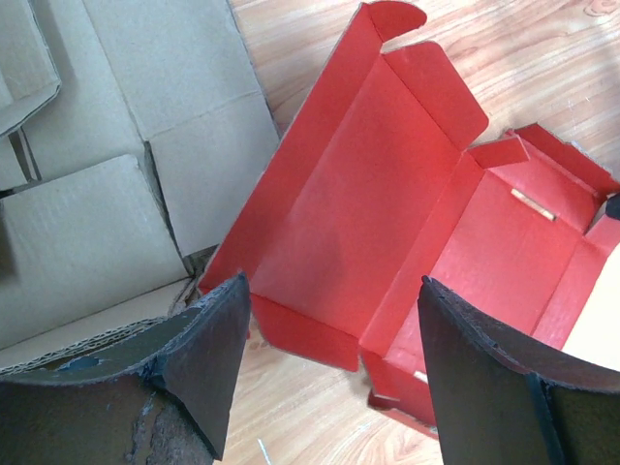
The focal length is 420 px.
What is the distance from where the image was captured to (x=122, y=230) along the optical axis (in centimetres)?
18.1

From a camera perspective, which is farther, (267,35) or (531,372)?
(267,35)

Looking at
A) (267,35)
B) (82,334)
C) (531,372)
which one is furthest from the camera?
(267,35)

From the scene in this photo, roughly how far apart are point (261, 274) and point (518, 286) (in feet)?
0.524

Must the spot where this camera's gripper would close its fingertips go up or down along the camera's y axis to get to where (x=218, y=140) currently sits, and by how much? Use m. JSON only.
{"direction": "up", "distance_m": 0.059}

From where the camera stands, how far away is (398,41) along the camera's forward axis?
0.231m

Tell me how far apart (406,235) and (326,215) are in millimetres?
53

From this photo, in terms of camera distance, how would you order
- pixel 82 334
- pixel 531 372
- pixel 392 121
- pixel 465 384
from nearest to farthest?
pixel 531 372, pixel 465 384, pixel 82 334, pixel 392 121

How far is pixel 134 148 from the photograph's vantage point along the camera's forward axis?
190 mm

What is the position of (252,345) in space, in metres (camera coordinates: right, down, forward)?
(-0.030, 0.060, 0.224)

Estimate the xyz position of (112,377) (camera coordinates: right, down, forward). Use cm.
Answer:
(-2.9, 2.1, 6.3)

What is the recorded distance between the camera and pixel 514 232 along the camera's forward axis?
243mm

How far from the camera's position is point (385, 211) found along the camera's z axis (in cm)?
21.4

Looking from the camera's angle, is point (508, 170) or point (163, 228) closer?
point (163, 228)

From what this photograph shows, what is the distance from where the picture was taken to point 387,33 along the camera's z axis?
0.568 feet

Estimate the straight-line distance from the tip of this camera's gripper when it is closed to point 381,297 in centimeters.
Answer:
8.3

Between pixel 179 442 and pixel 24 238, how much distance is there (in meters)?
0.138

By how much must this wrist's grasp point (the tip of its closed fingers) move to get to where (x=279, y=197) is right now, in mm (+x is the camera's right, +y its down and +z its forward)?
(-21, -33, 26)

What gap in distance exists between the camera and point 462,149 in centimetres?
22.8

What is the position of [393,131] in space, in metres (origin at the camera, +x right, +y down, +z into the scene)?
(0.041, -0.049, 0.202)

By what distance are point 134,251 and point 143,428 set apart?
0.125 metres

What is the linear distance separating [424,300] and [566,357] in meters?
0.058

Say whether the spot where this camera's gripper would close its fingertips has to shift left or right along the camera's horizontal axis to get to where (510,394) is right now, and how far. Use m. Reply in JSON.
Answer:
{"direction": "right", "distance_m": 0.026}

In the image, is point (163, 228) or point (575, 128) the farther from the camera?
point (575, 128)

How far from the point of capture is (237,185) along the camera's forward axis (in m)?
0.182

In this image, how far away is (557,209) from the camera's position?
0.245 metres

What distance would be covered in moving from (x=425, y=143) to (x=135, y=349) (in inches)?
6.92
